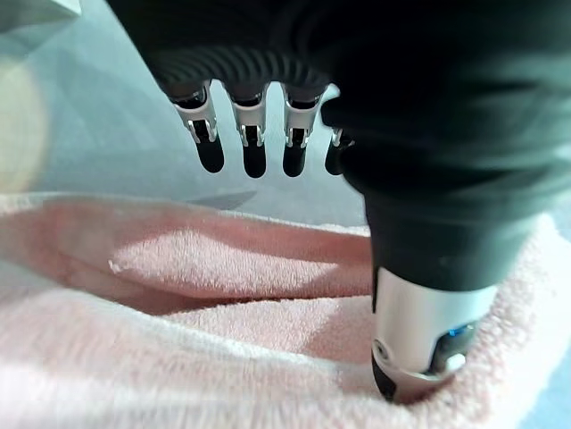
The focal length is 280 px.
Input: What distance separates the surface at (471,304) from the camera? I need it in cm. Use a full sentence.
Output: The camera is separated from the surface at (471,304) by 7.2 centimetres.
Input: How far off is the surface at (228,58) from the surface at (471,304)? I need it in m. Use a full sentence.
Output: The segment joining the surface at (471,304) and the surface at (228,58) has a length of 0.087 metres.
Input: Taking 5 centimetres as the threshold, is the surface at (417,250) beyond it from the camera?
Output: yes
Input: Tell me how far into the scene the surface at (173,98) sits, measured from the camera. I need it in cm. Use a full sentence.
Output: The distance between the lens and the surface at (173,98) is 11.2 centimetres.
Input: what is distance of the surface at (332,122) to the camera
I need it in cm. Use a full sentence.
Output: The distance between the lens and the surface at (332,122) is 6.4 centimetres.
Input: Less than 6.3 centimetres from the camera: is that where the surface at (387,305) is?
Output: no
